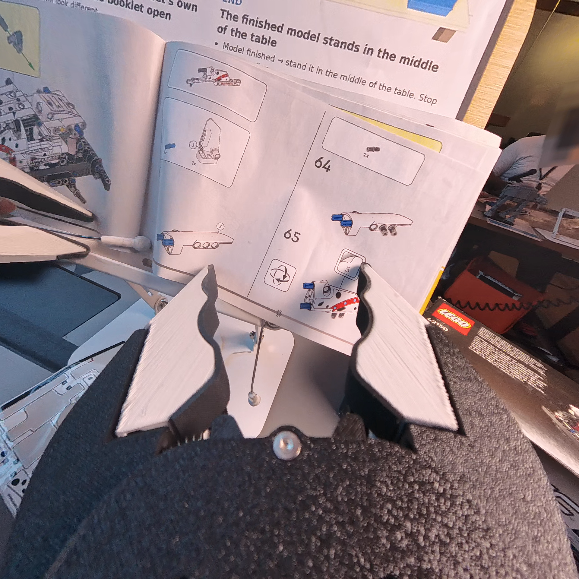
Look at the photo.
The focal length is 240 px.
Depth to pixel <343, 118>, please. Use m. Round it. approximately 0.13m
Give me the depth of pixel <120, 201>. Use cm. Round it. approximately 16cm
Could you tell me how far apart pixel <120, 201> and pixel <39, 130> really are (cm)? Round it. approximately 7cm
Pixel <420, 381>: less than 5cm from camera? no
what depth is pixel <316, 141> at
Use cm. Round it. approximately 13cm
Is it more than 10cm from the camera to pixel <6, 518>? yes
